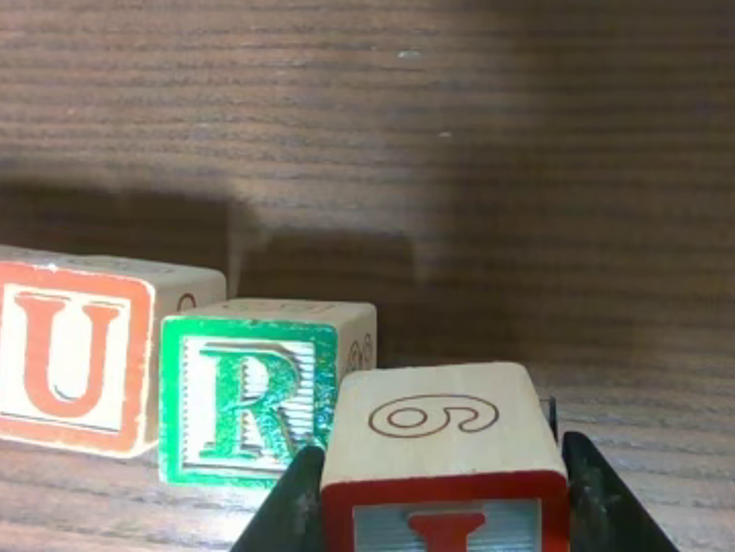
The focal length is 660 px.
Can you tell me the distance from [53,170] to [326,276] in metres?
0.064

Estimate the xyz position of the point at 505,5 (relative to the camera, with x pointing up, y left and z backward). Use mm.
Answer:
(53, -27, -126)

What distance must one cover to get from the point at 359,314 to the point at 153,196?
0.177ft

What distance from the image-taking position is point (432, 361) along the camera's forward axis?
0.436 feet

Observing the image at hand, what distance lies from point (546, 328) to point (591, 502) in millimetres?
59

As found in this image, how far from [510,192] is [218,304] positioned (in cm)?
6.1

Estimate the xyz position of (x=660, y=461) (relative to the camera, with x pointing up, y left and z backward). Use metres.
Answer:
(-0.036, -0.057, -0.125)

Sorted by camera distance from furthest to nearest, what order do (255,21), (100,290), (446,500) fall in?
(255,21), (100,290), (446,500)

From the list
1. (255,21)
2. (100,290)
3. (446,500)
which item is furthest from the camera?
(255,21)

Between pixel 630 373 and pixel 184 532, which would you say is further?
pixel 184 532

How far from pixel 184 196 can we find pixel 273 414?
0.183 feet

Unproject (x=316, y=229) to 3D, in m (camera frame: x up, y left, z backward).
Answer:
(0.010, 0.010, -0.136)

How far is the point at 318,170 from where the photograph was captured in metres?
0.135

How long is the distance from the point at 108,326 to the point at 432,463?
0.202 feet

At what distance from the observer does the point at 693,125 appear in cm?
12.0

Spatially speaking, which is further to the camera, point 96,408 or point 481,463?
point 96,408

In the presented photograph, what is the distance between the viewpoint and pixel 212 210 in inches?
5.52

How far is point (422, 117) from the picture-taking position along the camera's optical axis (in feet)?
0.428

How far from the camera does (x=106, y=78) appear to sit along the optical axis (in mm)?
143

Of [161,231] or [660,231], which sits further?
[161,231]

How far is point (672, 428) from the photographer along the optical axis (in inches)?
4.88

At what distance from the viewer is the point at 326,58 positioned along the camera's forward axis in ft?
0.439

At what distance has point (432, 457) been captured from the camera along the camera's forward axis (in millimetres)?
84
